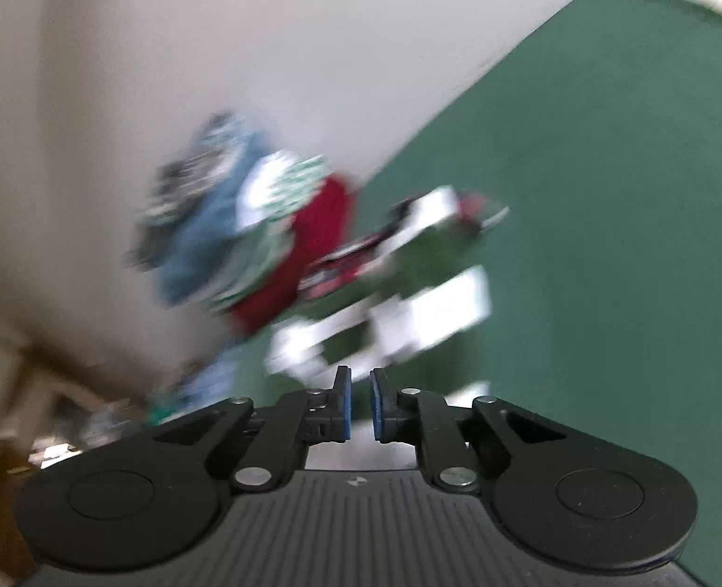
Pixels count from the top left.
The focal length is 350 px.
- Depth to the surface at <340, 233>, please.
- ~15.8in
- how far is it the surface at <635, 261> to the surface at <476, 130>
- ~7.4in
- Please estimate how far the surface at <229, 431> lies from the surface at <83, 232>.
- ~34.3in
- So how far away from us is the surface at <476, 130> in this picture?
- ~9.9in
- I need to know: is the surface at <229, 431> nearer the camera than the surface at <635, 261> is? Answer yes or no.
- Yes
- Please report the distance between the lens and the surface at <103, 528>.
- ~1.4in
